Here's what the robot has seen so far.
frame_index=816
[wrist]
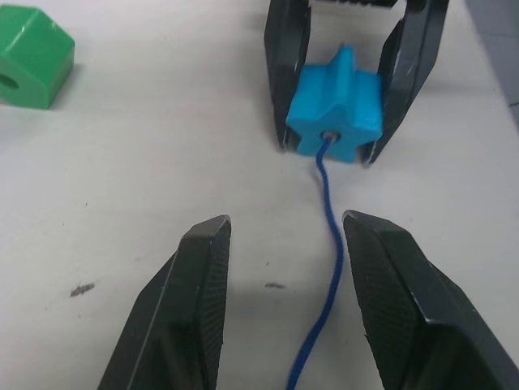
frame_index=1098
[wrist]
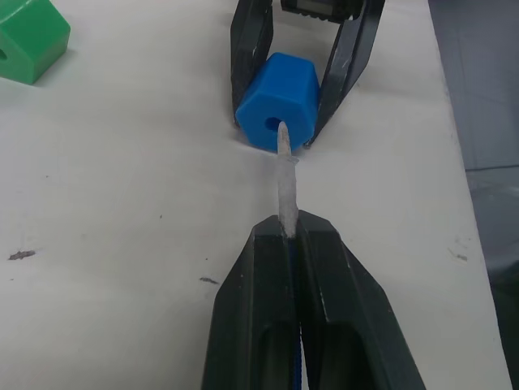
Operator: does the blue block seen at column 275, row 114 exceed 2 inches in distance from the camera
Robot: Yes
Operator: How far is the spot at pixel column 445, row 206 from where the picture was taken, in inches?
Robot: About 5.3 inches
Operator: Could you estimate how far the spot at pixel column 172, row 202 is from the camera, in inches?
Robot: About 4.7 inches
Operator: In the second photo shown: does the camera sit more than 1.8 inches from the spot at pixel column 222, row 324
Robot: Yes
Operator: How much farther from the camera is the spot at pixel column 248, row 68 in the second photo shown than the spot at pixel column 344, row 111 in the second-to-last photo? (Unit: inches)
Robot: 1.2 inches
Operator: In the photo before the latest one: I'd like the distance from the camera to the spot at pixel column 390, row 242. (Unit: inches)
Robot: About 2.8 inches
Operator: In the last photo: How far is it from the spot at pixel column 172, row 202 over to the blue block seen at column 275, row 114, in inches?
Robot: About 2.0 inches
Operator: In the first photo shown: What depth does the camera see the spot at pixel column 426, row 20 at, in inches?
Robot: About 4.2 inches
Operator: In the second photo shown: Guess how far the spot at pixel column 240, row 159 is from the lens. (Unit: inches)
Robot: About 5.3 inches
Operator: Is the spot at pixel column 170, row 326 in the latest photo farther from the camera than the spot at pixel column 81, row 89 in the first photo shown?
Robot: No
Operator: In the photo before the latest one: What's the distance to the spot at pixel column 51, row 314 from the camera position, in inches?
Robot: About 3.9 inches
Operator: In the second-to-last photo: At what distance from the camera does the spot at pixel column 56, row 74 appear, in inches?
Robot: About 5.3 inches
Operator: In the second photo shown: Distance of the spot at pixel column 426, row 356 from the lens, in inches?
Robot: About 4.0 inches
